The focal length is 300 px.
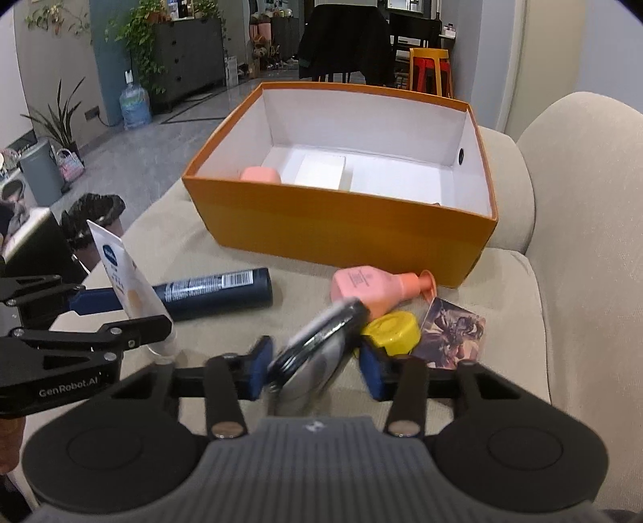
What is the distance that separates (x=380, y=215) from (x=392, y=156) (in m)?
0.225

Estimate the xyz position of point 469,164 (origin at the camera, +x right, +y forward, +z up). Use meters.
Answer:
(0.177, 0.308, 0.128)

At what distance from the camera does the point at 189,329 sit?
27.1 cm

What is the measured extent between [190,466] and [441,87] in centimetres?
231.8

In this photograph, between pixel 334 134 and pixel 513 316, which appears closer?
pixel 513 316

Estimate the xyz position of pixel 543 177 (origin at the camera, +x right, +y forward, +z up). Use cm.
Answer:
(36.7, 37.6, 15.8)

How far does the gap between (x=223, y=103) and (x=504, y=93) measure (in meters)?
2.311

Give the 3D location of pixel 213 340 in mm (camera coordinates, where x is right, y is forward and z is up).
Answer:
(-97, 265, -61)

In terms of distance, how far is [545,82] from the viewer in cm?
112.1

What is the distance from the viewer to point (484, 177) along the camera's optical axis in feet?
0.822

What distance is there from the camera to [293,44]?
439.6 centimetres

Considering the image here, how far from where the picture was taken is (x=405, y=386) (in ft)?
0.255

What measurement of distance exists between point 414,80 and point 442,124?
196.8cm

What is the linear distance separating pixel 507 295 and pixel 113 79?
3.096 metres

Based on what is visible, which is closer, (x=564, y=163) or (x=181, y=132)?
(x=564, y=163)

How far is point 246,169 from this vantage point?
0.344 m

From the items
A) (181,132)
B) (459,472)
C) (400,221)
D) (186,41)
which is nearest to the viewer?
(459,472)

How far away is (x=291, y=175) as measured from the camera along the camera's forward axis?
41.4 cm

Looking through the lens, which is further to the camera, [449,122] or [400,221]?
[449,122]

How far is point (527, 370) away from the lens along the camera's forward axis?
246 mm

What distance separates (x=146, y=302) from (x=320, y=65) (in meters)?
2.174

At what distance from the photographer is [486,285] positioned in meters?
0.312

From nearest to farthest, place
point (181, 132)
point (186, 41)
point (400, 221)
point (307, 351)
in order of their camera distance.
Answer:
point (307, 351) < point (400, 221) < point (181, 132) < point (186, 41)
